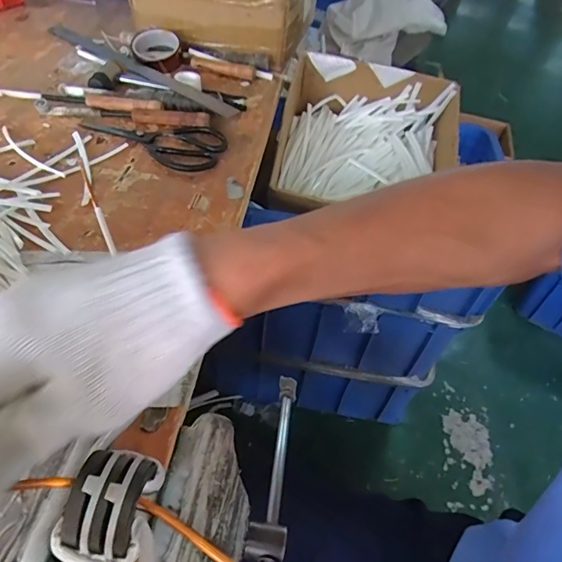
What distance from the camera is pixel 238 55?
3.058 feet

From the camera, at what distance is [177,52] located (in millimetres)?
911

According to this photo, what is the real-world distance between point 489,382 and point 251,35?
1.24 metres

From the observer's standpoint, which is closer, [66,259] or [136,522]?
[136,522]

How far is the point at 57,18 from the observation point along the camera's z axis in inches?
41.48

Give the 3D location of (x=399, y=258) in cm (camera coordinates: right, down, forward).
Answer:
(6.4, -1.2, 24.2)

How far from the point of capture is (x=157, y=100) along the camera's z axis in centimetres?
76.8

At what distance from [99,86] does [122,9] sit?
54.2 centimetres

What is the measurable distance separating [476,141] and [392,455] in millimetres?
853

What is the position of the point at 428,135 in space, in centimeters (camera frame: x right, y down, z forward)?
(32.7, -32.4, 98.7)

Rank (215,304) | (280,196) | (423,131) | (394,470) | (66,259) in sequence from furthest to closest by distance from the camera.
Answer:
(394,470)
(423,131)
(280,196)
(66,259)
(215,304)

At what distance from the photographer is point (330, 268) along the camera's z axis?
229 mm

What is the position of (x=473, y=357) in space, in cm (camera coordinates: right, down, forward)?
(65.6, 25.9, 151.3)

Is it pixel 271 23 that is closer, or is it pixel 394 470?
pixel 271 23

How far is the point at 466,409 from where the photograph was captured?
1.37m

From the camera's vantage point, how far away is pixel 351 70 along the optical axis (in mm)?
998

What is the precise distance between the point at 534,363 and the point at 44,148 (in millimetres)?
1562

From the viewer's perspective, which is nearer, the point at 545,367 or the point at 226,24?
the point at 226,24

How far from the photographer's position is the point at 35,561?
0.21 m

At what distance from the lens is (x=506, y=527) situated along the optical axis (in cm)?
46.8

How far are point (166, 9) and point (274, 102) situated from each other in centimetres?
32.4

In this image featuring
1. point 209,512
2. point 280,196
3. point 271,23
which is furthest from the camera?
point 271,23

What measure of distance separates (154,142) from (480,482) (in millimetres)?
1168
